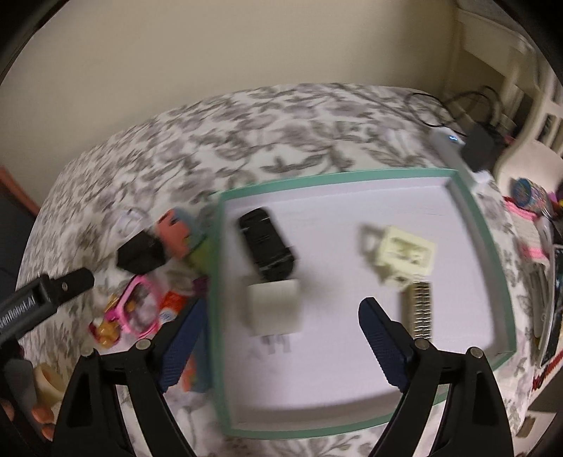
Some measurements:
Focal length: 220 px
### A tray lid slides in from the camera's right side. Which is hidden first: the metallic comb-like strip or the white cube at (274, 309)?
The metallic comb-like strip.

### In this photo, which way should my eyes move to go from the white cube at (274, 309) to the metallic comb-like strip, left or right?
Right.

